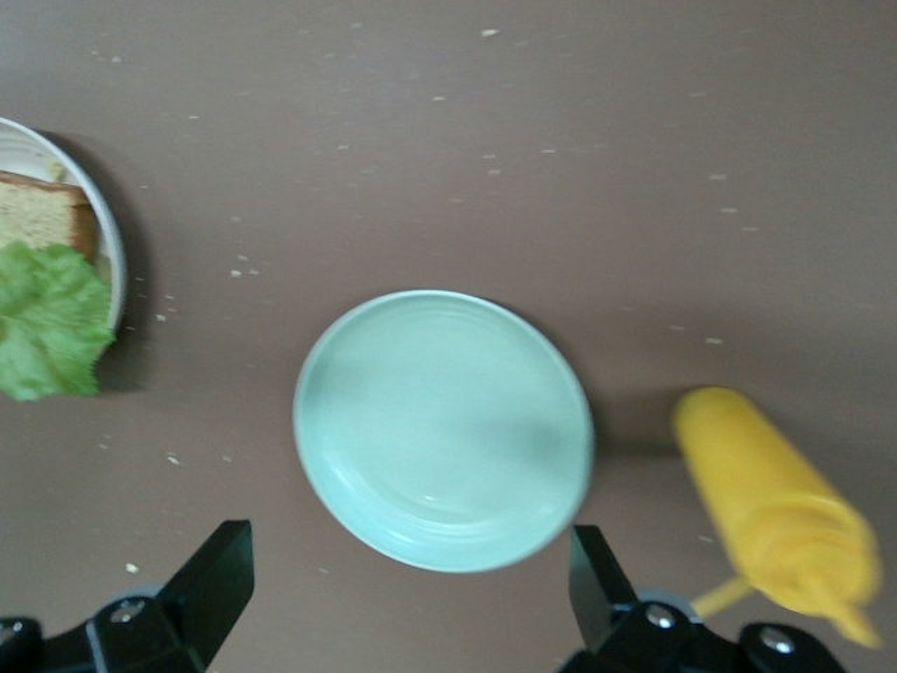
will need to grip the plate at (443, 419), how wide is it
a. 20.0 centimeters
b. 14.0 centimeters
a
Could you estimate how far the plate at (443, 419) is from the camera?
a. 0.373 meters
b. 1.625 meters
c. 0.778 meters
a
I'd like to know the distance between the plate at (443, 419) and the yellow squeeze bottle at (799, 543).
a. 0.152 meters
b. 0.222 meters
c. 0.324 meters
b
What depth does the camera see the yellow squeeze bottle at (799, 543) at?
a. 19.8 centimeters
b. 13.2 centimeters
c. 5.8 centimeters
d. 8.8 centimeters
a
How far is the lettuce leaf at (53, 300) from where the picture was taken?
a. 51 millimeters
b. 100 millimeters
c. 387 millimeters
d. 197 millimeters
c
